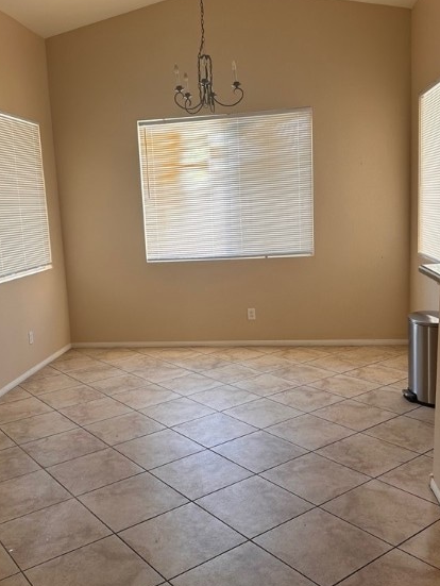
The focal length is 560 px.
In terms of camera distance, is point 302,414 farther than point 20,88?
No

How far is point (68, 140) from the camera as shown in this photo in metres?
5.63

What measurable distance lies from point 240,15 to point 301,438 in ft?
12.7

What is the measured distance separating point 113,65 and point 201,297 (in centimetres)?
242

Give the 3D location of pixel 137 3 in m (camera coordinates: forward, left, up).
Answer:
(5.17, 0.76, 2.66)

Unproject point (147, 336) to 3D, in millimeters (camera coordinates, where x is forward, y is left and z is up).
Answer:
(5876, 763, -456)

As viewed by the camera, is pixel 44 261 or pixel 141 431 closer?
pixel 141 431

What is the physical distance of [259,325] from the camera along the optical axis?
5.73m

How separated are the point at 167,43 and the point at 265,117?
1.16m

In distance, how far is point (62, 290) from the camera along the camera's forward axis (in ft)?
19.0

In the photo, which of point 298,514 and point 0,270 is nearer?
point 298,514

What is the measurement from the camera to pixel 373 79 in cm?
521

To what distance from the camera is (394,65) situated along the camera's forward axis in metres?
5.17

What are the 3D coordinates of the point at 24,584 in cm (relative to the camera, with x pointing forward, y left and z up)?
(221, 77, -116)

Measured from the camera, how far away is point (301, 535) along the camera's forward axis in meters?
2.48

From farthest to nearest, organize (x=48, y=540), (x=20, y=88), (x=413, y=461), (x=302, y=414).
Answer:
(x=20, y=88) > (x=302, y=414) > (x=413, y=461) > (x=48, y=540)

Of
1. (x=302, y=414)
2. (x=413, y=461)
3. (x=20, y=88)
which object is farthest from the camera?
(x=20, y=88)

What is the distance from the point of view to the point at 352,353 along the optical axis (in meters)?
5.35

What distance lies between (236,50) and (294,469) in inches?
154

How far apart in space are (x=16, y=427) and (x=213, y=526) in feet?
6.16

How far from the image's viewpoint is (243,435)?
141 inches

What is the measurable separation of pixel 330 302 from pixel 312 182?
1173 millimetres

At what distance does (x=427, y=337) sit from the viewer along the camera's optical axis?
13.0 ft
